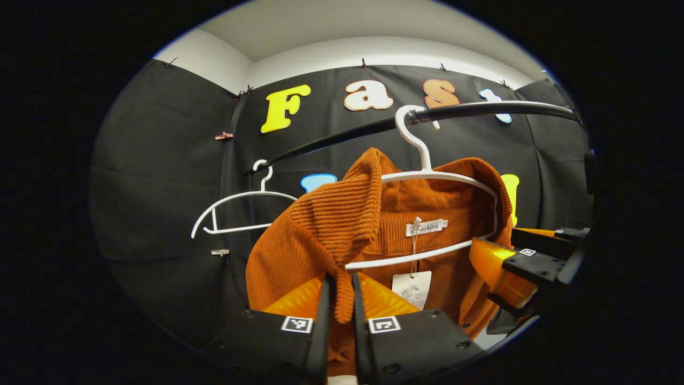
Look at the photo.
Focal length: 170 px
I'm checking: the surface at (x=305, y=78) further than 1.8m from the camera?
No
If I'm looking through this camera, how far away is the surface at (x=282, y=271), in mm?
Approximately 129mm
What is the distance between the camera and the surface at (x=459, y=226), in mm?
Approximately 187mm
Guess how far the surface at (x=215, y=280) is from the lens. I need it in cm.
Approximately 63.9cm
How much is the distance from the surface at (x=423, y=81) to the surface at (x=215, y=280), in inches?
Approximately 65.5in
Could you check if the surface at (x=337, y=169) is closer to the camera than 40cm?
No
